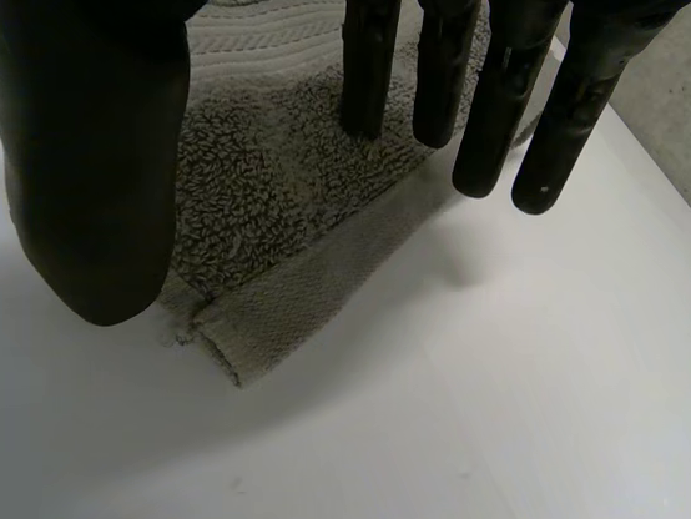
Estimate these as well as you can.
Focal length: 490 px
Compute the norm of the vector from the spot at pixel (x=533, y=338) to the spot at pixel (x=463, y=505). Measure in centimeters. 7.2
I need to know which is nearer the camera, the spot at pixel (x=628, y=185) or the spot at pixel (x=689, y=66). spot at pixel (x=628, y=185)
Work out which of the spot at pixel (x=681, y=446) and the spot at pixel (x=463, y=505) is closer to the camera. spot at pixel (x=463, y=505)
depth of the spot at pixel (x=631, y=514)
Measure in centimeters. 15.6
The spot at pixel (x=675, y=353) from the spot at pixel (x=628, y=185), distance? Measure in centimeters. 23.0
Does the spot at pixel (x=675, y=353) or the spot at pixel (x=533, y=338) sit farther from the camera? spot at pixel (x=675, y=353)
